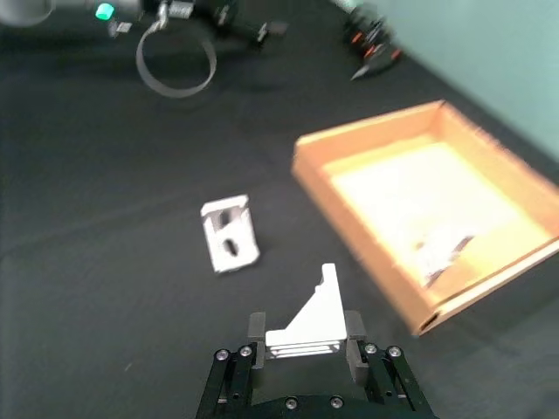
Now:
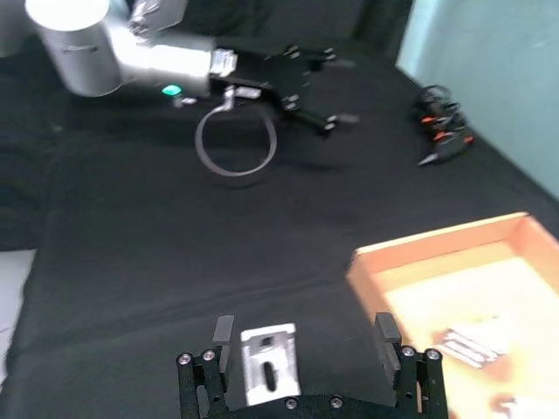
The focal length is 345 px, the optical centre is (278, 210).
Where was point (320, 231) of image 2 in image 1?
[265, 139]
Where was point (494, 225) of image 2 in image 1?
[415, 116]
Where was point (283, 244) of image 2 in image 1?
[233, 152]
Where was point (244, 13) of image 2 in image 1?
out of view
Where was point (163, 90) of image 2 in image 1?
[96, 13]
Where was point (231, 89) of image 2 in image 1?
[163, 5]
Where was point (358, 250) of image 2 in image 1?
[297, 142]
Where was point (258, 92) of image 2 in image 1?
[190, 7]
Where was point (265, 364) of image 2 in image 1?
[227, 241]
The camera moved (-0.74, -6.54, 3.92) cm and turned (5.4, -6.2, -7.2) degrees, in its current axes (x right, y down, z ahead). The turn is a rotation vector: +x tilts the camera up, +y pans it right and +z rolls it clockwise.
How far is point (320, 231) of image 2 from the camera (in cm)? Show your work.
In image 1: (265, 139)
Lens distortion: small
With the camera's turn undone = (265, 139) rotated by (-5.4, 6.2, 7.2) degrees = (309, 173)
Shift in y = 173 - 231 = -58 px
Pixels from centre = 173 - 210 = -37 px
Depth = (focal length · move down - pixels from centre · move ahead) / shift = (345 · (-6.54) - (-37) · 3.92) / (-58) = (-2256.3 - (-145.04)) / (-58) = -2111.26 / (-58) = 36.4 cm
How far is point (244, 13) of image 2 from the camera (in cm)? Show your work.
In image 1: out of view, so can't triangulate
Depth by eye ≈ 76.1 cm
